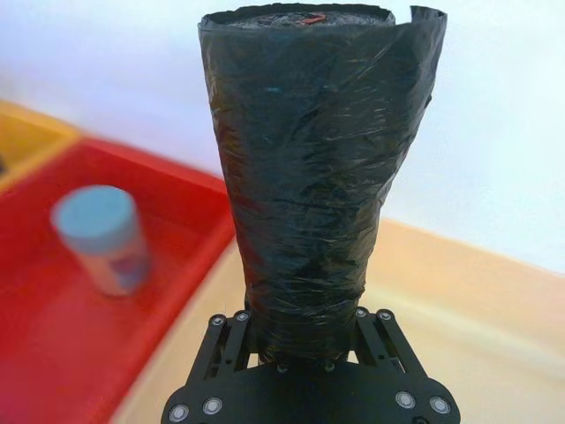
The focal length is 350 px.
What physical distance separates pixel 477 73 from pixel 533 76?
24mm

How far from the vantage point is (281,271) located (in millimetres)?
93

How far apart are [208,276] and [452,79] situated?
0.602 feet

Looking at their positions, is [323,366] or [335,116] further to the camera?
[323,366]

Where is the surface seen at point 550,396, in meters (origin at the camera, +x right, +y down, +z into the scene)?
(0.189, 0.131, 0.244)

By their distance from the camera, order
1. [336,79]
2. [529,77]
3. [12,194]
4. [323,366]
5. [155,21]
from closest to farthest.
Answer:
[336,79], [323,366], [529,77], [155,21], [12,194]

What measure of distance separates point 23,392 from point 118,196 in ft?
0.470

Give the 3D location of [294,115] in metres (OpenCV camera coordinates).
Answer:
(0.002, -0.018, 0.065)

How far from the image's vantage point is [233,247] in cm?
24.3

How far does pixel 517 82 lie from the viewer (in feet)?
0.553

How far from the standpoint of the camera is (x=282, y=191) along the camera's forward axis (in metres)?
0.076

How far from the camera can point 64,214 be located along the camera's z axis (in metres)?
0.233

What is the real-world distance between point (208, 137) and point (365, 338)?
0.211m

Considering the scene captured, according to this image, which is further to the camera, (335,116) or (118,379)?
(118,379)

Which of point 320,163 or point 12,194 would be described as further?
point 12,194

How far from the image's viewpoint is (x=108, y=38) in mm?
262

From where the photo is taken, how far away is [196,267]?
0.752 ft

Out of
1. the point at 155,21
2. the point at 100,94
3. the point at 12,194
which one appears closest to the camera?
the point at 155,21

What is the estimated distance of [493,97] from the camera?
0.177 meters

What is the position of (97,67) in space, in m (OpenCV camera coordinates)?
(-0.154, -0.119, 0.284)

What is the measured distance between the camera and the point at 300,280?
0.306 feet

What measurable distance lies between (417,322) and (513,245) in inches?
3.84
